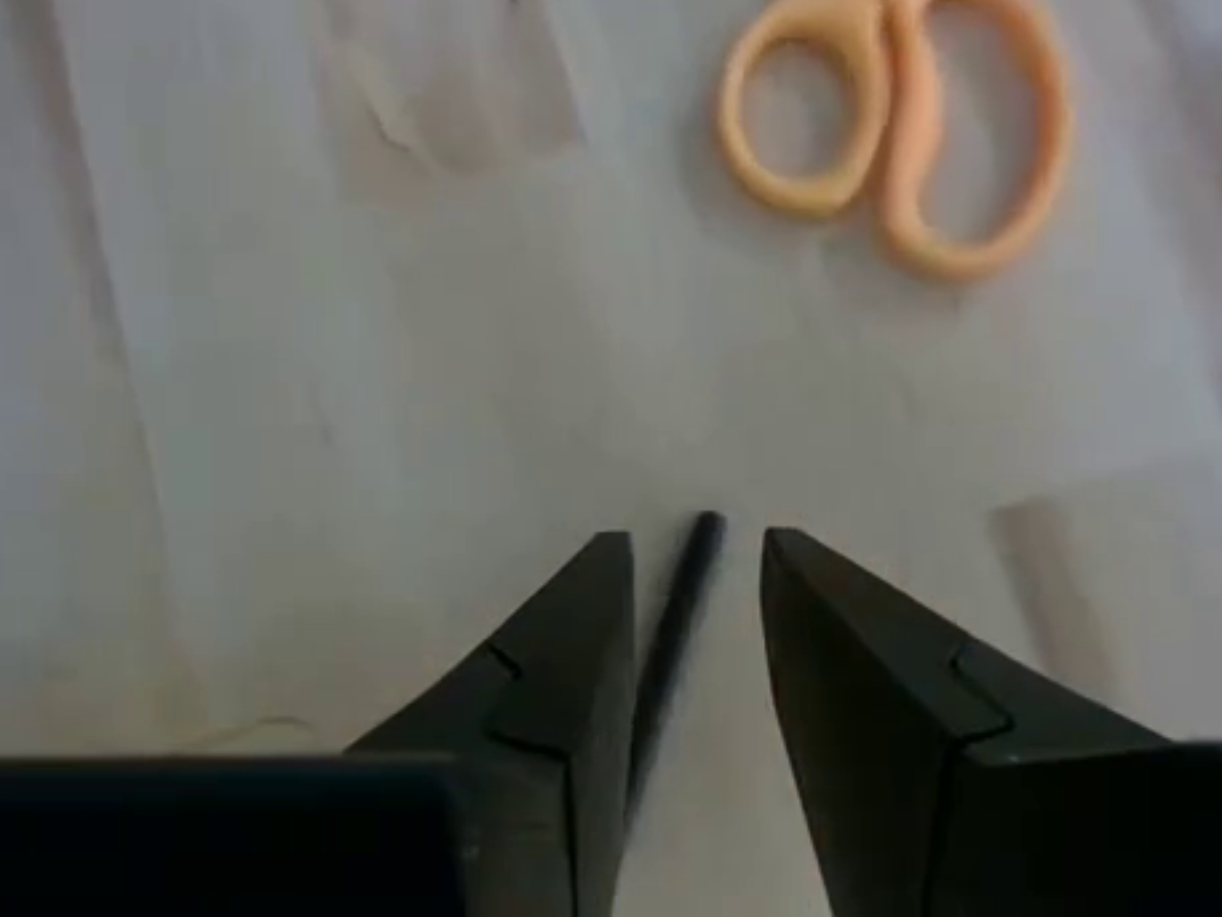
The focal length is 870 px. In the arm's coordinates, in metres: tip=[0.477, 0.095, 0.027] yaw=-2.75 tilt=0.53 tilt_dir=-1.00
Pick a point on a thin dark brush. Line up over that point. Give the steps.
Thin dark brush: pixel (680, 613)
Going straight down, the gripper lands at: (720, 584)
Offset right in the picture ≈ -0.006 m
Offset up in the picture ≈ -0.005 m
Picture right, in the arm's axes = (cos(yaw), sin(yaw)) = (cos(-2.75), sin(-2.75)) = (-0.924, -0.382)
Picture up, in the arm's axes = (-sin(yaw), cos(yaw)) = (0.382, -0.924)
Move = offset right × picture right + offset up × picture up = -0.006 × (-0.924, -0.382) + (-0.005) × (0.382, -0.924) = (0.004, 0.007) m
New position = tip + move = (0.477, 0.095) + (0.004, 0.007) = (0.481, 0.102) m
Distance to move = √(0.004² + 0.007²) = 0.008 m
Lined up before moving (within 0.02 m)? 0.008 < 0.02, so yes
